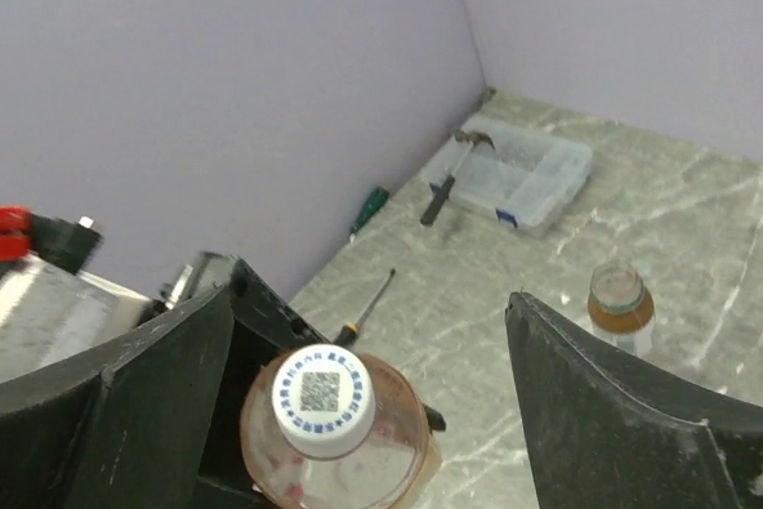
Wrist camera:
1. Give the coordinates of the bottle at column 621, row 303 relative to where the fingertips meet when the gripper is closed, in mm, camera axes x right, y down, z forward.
(191, 39, 293)
